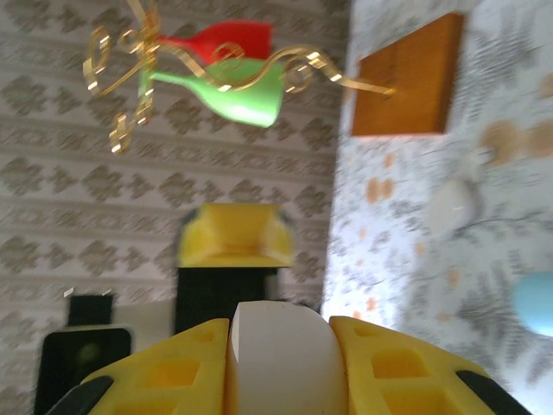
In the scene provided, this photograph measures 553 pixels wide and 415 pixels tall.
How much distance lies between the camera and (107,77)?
0.612 metres

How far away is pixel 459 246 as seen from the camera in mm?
325

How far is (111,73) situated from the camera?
0.613 meters

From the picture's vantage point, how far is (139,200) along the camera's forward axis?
644mm

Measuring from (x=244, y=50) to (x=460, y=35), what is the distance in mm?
259

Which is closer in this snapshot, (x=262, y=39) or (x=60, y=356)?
(x=60, y=356)

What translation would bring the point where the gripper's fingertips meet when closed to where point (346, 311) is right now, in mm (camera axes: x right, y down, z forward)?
(109, 136, 462)

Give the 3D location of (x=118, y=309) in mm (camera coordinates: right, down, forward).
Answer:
(-88, 56, 183)

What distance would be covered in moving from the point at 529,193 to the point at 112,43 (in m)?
0.673

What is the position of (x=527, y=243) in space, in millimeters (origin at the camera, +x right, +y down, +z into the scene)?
(192, 28, 257)

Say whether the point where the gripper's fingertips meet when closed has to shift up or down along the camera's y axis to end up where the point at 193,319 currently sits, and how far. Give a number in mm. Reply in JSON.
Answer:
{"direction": "down", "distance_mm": 24}

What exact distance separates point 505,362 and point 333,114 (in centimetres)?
55.2

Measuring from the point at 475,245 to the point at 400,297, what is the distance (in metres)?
0.133

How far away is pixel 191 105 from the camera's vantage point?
25.57 inches

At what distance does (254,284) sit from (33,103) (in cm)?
62.3

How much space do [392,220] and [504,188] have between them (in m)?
0.169

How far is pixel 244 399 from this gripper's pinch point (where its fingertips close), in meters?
0.030

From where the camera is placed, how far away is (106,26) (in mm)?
604

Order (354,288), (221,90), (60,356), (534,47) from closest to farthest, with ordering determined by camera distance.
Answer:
1. (60,356)
2. (534,47)
3. (221,90)
4. (354,288)

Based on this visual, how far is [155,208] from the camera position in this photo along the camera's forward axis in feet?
2.138

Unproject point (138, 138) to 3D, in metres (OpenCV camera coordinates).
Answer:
(-0.265, -0.129, 0.634)

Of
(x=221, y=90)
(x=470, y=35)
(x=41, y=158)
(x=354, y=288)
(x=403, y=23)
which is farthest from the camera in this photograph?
(x=41, y=158)

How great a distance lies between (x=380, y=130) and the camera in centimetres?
45.4

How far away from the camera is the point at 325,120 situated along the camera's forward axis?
710mm

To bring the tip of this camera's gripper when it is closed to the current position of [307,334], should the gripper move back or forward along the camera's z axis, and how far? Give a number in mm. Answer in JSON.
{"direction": "back", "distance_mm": 17}

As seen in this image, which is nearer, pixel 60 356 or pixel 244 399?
pixel 244 399

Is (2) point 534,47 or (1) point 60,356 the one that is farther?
(2) point 534,47
